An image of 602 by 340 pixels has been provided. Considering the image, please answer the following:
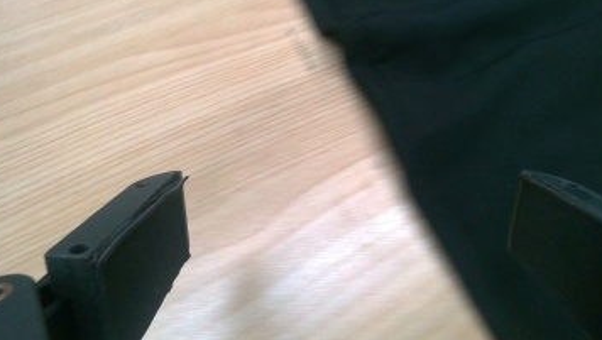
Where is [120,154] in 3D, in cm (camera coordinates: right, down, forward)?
(-7.6, -0.6, 15.7)

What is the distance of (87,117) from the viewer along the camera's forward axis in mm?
167

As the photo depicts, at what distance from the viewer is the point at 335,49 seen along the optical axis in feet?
0.574

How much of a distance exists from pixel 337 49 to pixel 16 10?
7.11 inches

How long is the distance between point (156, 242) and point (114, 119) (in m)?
0.108

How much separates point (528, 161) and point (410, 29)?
3.19 inches

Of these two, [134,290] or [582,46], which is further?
[582,46]

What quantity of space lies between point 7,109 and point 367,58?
17.0 cm

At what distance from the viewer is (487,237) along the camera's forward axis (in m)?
0.132

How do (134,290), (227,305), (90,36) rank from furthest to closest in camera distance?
1. (90,36)
2. (227,305)
3. (134,290)

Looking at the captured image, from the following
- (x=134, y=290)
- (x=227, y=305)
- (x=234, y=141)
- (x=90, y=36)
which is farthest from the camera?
(x=90, y=36)

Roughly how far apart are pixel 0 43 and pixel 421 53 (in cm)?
21.5

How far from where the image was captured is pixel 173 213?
0.088 m

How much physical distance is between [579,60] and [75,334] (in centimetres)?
20.4

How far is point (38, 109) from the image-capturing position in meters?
0.171

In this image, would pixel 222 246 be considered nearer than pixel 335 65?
Yes

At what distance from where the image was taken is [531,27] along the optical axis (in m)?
0.169

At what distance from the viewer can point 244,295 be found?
12.7cm

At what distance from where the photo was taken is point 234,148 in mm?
155

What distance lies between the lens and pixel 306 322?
12.2 centimetres

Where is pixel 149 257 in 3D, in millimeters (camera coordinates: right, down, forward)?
(-31, 18, 77)

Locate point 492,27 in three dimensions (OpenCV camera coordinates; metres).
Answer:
(0.091, -0.067, 0.171)

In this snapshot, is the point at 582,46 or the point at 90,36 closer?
the point at 582,46
